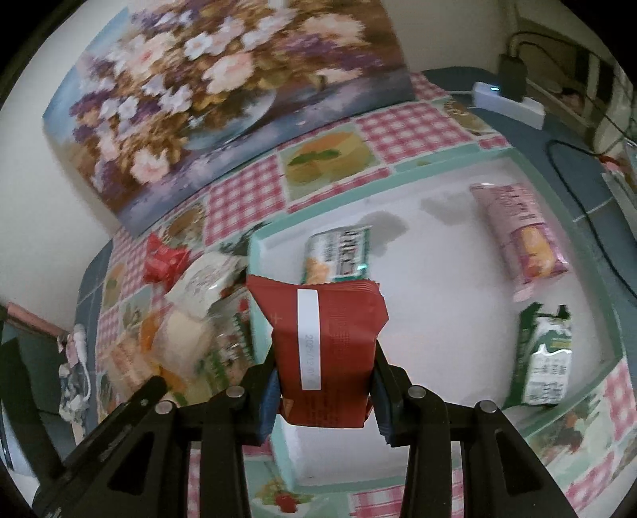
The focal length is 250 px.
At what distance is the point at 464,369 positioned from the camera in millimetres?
149

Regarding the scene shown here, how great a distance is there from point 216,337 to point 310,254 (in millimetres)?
131

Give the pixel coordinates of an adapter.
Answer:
(513, 77)

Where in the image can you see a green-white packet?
(547, 359)

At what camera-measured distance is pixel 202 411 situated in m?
0.069

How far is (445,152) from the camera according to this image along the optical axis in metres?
0.226

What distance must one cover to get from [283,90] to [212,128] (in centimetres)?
11.9

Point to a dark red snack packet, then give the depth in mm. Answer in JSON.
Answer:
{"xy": [324, 343], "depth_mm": 90}

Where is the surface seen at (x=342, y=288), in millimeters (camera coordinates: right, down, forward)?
(8, 3, 99)

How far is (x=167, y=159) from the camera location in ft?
1.005

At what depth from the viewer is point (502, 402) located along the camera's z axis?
12.7 centimetres

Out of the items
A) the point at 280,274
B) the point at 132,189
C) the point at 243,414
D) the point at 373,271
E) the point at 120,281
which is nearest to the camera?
the point at 243,414

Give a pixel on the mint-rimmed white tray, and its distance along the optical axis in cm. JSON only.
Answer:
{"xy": [438, 319], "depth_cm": 17.0}

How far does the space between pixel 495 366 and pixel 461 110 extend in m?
0.332

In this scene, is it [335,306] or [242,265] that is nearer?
[335,306]

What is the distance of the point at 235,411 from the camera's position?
67 mm

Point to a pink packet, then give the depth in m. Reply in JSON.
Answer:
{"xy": [519, 247], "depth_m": 0.136}

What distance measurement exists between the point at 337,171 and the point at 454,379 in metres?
0.244

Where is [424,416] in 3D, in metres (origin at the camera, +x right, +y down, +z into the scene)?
(0.031, 0.041, 0.062)

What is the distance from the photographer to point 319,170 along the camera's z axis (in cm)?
27.7

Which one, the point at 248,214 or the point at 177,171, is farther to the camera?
the point at 177,171

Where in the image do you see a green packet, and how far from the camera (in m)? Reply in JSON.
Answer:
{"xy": [340, 255], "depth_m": 0.187}

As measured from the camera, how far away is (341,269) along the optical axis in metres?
0.181
